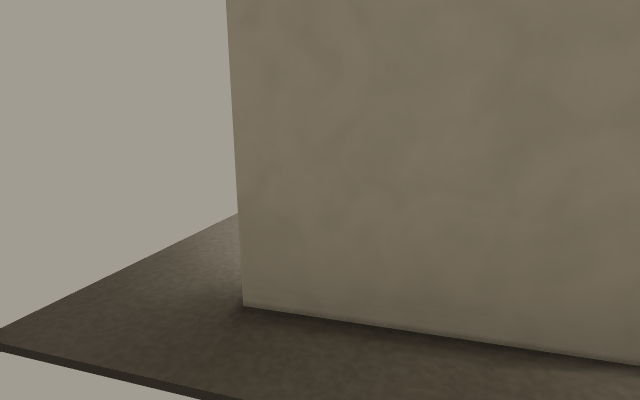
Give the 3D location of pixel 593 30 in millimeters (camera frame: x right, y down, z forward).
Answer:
(1065, -660, 1338)

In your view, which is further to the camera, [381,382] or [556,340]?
[556,340]

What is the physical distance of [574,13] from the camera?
4.407 ft

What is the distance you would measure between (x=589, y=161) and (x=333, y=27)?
1250 mm

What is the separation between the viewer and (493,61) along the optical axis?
145.1 centimetres

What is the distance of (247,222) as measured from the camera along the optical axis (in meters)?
1.938

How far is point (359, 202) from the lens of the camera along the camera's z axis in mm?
1737

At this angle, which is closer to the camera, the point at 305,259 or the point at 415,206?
the point at 415,206

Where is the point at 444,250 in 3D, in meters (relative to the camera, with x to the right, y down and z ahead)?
(0.605, 0.245, 1.670)

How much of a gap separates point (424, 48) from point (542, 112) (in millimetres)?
565

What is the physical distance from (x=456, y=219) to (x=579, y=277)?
57.8 centimetres

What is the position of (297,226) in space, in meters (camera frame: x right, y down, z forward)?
(-0.122, 0.143, 1.859)

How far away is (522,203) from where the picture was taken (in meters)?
1.533

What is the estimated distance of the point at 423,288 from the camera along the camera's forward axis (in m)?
1.739

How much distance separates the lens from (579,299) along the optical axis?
1551mm

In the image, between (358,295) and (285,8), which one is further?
(358,295)

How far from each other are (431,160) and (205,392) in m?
1.401

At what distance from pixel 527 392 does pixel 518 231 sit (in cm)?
66.2

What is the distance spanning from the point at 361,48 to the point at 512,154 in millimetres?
824

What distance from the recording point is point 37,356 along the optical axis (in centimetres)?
166.3

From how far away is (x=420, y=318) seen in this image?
5.827ft
